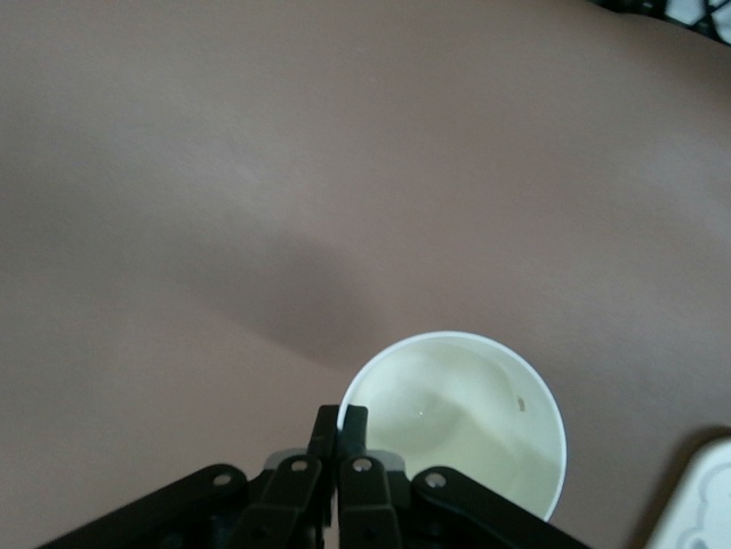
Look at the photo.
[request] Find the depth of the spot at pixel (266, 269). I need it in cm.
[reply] around 32.6cm
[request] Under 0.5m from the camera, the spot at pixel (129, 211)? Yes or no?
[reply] yes
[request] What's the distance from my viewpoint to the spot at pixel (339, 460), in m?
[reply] around 0.131m
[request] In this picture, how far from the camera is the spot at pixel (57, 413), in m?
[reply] around 0.345m
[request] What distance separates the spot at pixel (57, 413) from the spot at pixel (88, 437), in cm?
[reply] around 3.1cm
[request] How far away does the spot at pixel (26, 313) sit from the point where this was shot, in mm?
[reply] around 342mm
